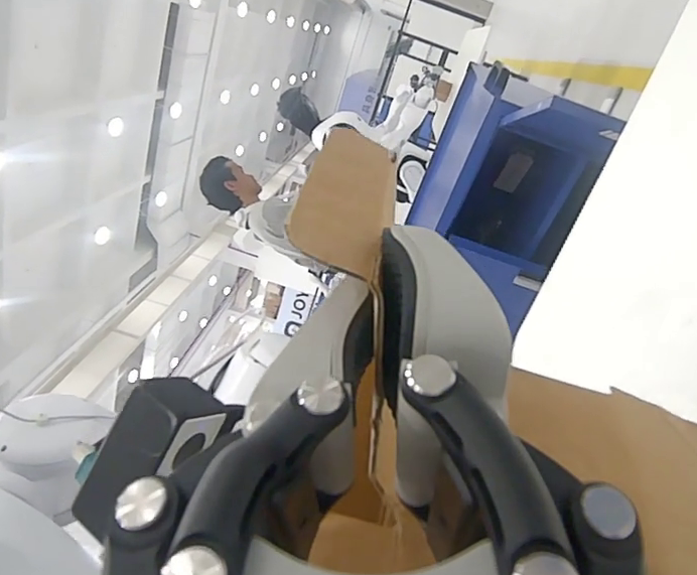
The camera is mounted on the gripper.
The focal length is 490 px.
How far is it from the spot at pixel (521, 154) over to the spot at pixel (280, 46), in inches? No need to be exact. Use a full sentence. Taking depth into account, the spot at pixel (521, 154) and the spot at pixel (280, 46) are 262 in apart.
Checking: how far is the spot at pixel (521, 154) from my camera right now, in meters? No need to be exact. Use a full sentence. The spot at pixel (521, 154) has a depth from the camera of 1.24 m.
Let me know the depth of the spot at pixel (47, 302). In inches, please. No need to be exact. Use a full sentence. The estimated depth of the spot at pixel (47, 302) from the camera is 199 in.
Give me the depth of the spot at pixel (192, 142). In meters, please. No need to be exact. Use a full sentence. The camera is separated from the spot at pixel (192, 142) by 6.58 m.
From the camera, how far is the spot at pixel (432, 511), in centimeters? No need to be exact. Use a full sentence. The distance from the camera to the spot at pixel (432, 511) is 9 cm.
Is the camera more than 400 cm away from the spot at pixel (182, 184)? Yes.
